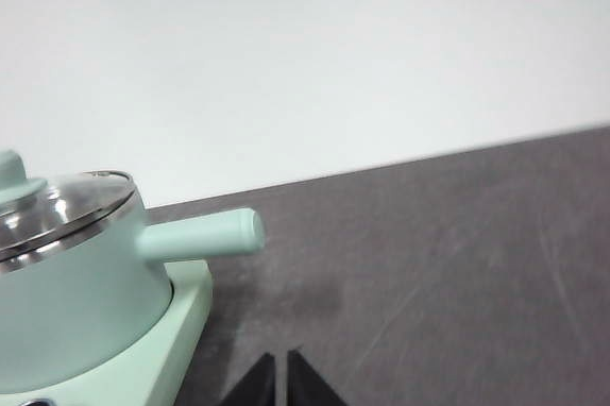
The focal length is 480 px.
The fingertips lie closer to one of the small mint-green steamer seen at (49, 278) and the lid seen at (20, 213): the small mint-green steamer.
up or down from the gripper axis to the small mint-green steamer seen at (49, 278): Down.
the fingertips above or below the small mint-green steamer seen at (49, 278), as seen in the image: Below.
